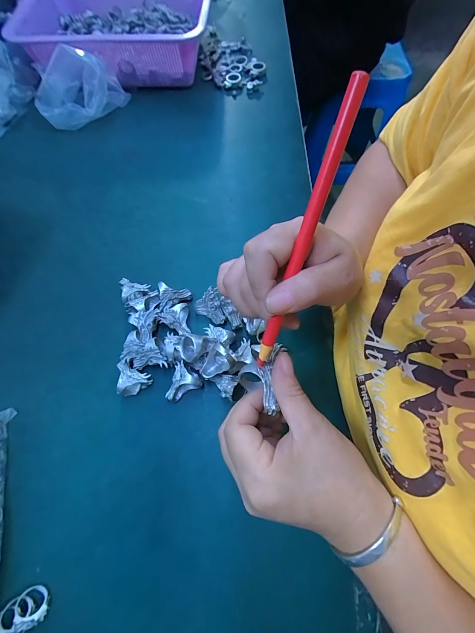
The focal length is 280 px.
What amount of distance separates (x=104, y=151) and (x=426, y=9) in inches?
69.24

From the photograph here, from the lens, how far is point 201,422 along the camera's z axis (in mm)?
279

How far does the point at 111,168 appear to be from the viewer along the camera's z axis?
43.0cm

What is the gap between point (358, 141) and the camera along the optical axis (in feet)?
3.737

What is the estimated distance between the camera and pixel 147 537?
0.242 meters

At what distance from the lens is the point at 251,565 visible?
23.3 cm

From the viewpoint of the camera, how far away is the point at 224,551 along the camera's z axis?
23.8 centimetres

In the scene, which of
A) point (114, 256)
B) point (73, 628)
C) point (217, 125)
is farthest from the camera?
point (217, 125)

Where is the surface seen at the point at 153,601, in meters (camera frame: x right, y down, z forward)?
(-0.067, 0.229, 0.226)

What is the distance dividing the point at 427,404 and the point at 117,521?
26.4 centimetres

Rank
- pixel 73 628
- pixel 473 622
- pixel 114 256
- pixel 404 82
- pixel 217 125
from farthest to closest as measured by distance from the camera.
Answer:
pixel 404 82, pixel 217 125, pixel 114 256, pixel 73 628, pixel 473 622

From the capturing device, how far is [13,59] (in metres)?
0.474

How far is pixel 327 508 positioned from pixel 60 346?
11.91 inches

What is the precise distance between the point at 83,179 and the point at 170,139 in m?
0.145

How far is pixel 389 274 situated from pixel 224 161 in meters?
0.318

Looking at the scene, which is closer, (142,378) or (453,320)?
(453,320)

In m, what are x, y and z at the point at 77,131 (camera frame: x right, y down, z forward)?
(-0.256, -0.295, 0.450)

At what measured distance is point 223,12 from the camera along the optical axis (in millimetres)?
516

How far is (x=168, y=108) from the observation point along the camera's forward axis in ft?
1.514

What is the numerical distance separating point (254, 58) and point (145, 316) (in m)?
0.484

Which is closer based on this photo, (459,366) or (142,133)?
(459,366)

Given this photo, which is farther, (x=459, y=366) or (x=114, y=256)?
(x=114, y=256)

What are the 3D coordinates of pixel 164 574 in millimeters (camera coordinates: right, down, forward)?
(-60, 213, 233)
